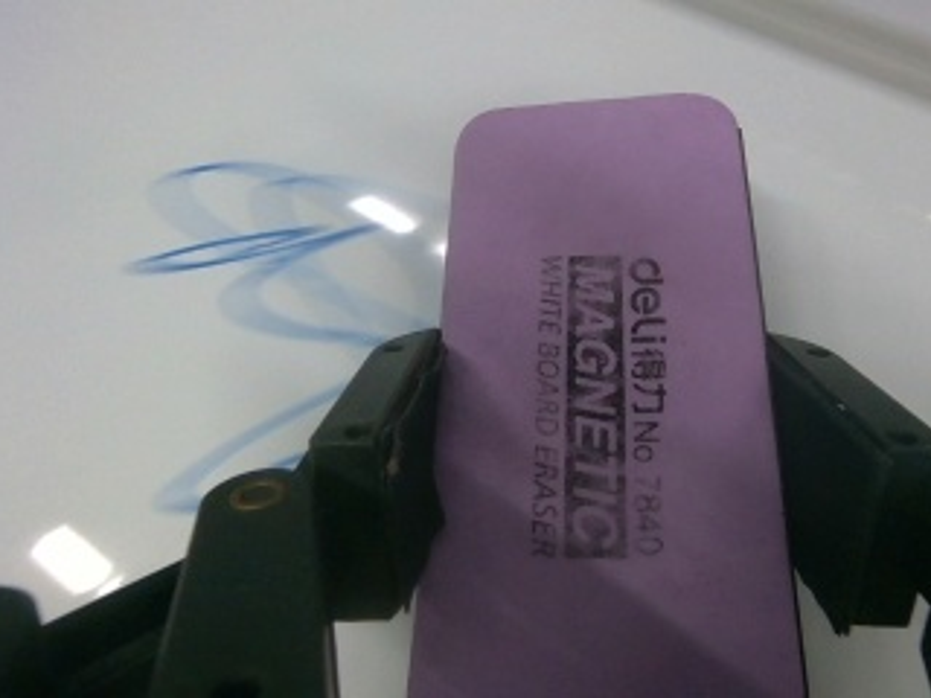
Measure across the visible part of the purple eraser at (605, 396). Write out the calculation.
Actual size ≈ 4.3 cm
Endpoints: (443, 396), (766, 396)
Size in the image = 766 - 443 = 323 px
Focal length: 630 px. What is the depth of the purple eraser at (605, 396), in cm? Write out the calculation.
Distance from the camera = focal length · actual size / size in the image = 630 · 4.3 / 323 = 8.4 cm
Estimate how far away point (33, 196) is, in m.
0.149
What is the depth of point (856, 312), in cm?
13.1
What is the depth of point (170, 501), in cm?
12.2
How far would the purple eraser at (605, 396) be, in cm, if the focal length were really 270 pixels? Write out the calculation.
Distance from the camera = focal length · actual size / size in the image = 270 · 4.3 / 323 = 3.6 cm
